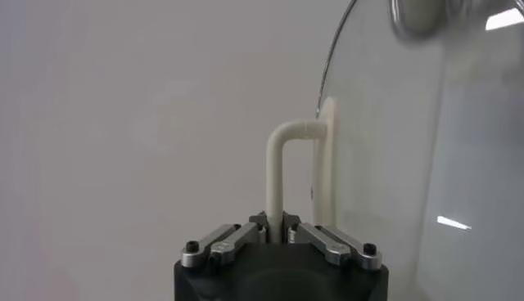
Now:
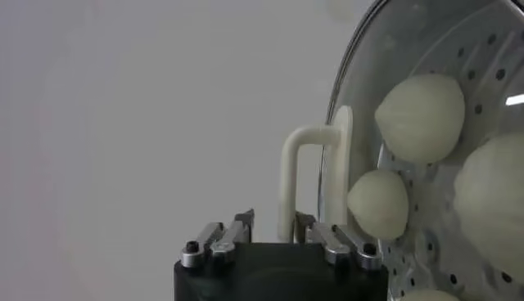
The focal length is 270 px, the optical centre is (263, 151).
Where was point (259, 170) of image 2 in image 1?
[313, 18]
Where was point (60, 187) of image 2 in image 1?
[129, 34]
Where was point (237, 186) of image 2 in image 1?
[292, 34]
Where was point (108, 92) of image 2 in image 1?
out of view
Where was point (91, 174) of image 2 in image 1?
[156, 22]
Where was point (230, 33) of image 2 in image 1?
out of view
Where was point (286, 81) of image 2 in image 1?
out of view
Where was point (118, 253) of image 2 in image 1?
[181, 95]
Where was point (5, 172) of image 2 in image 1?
[81, 20]
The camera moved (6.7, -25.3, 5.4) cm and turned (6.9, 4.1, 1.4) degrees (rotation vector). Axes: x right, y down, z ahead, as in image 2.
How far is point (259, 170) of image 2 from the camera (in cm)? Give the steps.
Same point in image 1: (313, 18)
Lens distortion: small
Without the rotation = (313, 18) rotated by (-6.9, -4.1, -1.4) degrees = (289, 57)
Shift in y = 57 - 170 = -113 px
Pixels from centre = 57 - 151 = -94 px
Depth = (focal length × move down - pixels from centre × move ahead) / shift = (270 × (-25.3) - (-94) × 5.4) / (-113) = (-6831 - (-507.6)) / (-113) = -6323.4 / (-113) = 56.0 cm
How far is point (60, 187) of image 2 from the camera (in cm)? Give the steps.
Same point in image 1: (129, 34)
Lens distortion: small
Without the rotation = (129, 34) rotated by (-6.9, -4.1, -1.4) degrees = (108, 71)
Shift in y = 71 - 187 = -116 px
Pixels from centre = 71 - 151 = -80 px
Depth = (focal length × move down - pixels from centre × move ahead) / shift = (270 × (-25.3) - (-80) × 5.4) / (-116) = (-6831 - (-432)) / (-116) = -6399 / (-116) = 55.2 cm
